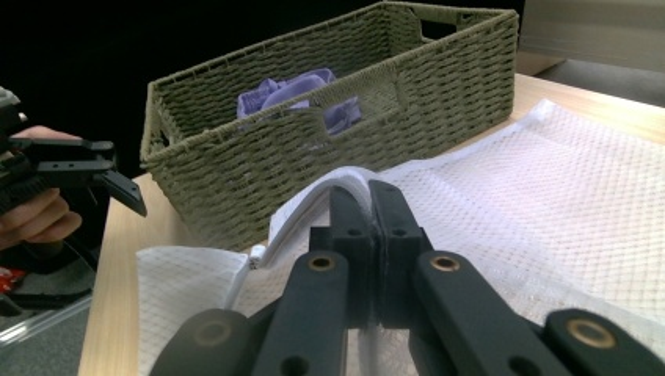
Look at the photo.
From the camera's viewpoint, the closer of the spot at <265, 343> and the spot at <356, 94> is the spot at <265, 343>.
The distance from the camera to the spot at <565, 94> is 40.9 cm.
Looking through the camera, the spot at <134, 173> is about 101.2 cm away.
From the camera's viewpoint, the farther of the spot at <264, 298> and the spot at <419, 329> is the spot at <264, 298>.
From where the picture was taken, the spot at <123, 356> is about 26.9 cm away.
